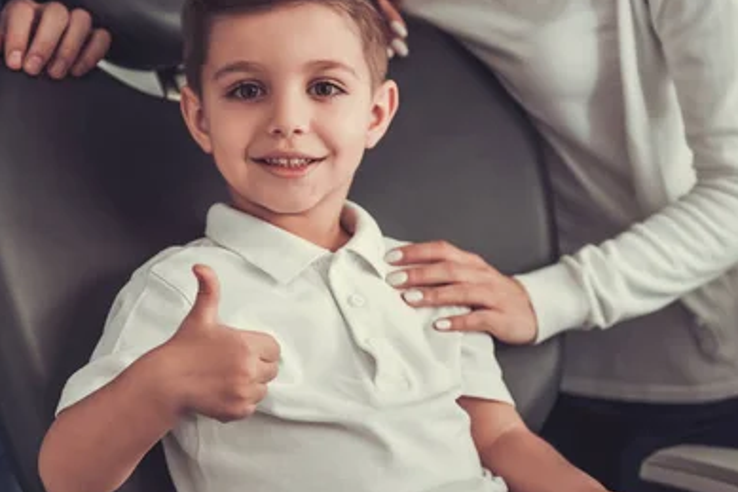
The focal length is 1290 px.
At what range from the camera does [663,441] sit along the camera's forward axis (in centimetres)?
133

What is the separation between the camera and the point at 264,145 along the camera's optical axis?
39.4 inches

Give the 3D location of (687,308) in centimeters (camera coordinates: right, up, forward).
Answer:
(31, -6, 129)

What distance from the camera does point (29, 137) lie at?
1074 mm

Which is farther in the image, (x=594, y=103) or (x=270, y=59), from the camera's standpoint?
(x=594, y=103)

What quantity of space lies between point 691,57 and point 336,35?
13.5 inches

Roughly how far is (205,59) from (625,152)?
17.3 inches

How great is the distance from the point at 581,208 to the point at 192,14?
0.47 m

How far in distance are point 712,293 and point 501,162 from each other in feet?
0.81

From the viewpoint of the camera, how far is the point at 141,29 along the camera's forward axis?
115 cm

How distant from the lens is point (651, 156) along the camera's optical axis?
4.05 ft

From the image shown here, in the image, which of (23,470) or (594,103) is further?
(594,103)

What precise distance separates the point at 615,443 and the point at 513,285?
0.29 m

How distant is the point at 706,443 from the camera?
133cm

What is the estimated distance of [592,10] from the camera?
1.23 metres

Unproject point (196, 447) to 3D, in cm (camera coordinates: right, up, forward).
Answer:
(-13, -15, 98)

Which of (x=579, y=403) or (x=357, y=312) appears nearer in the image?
(x=357, y=312)

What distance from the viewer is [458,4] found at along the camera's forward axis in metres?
1.29

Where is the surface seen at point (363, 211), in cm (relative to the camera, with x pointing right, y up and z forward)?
(-1, 3, 111)

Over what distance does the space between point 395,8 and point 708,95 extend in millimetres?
315

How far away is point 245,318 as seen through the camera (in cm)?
100
